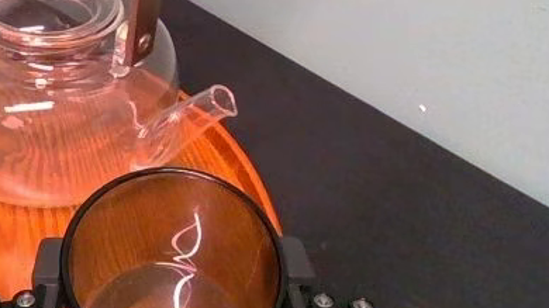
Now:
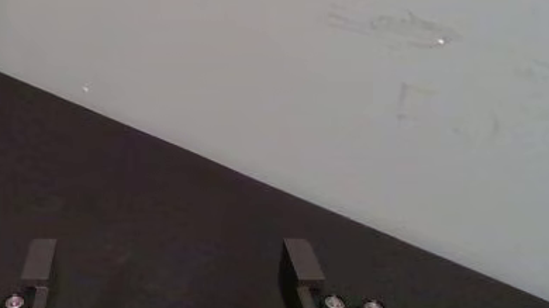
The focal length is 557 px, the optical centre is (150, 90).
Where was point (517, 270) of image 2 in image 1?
out of view
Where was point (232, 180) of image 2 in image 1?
out of view
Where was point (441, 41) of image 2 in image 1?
out of view
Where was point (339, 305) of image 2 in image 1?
on the gripper
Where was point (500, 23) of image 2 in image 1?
out of view
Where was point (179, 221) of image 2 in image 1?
out of view
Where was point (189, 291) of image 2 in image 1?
out of view
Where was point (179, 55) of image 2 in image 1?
out of view
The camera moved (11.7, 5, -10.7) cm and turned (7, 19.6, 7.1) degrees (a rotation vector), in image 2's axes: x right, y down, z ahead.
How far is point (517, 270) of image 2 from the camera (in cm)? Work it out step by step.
In image 1: out of view, so can't triangulate
Depth ~ 40.9 cm
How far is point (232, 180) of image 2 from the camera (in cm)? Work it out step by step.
In image 1: out of view, so can't triangulate
Depth ~ 46.5 cm
